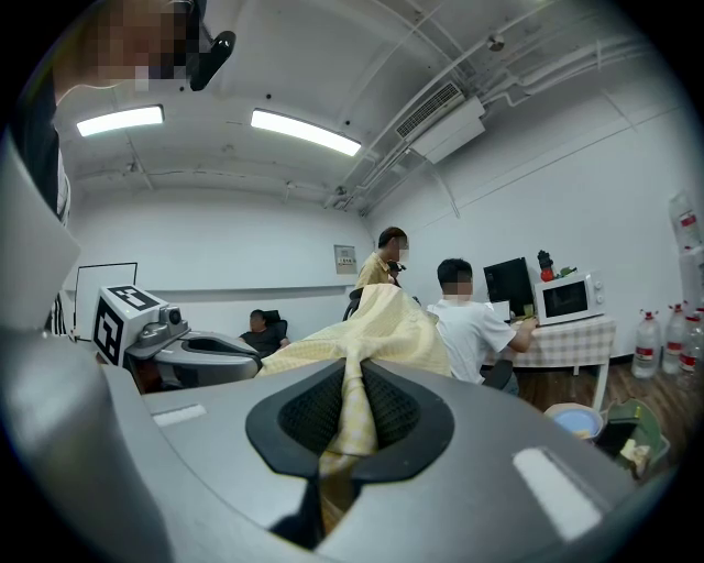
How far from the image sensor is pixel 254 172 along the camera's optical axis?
6.870 feet

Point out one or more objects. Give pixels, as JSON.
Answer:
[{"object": "cloth", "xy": [350, 414]}]

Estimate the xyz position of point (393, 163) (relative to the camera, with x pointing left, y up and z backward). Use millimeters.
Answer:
(-638, 1859, -2339)

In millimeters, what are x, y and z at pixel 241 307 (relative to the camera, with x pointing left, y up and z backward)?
(1659, -431, -2172)

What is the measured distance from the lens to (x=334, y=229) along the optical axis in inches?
125.52

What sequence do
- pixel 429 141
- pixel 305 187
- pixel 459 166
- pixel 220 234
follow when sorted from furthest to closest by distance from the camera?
pixel 305 187
pixel 220 234
pixel 459 166
pixel 429 141

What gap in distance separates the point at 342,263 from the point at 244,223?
6.051ft

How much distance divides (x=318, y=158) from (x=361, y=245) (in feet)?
5.98

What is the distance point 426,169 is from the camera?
7.607 ft

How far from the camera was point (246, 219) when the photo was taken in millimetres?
2365

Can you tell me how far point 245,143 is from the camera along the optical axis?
1.73 metres

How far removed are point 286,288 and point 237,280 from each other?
2.520ft

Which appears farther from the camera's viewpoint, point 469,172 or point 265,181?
point 265,181

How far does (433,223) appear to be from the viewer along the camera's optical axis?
7.706 feet

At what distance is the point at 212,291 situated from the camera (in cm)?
199.2

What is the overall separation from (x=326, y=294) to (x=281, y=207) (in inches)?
69.42

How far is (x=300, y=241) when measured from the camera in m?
2.79
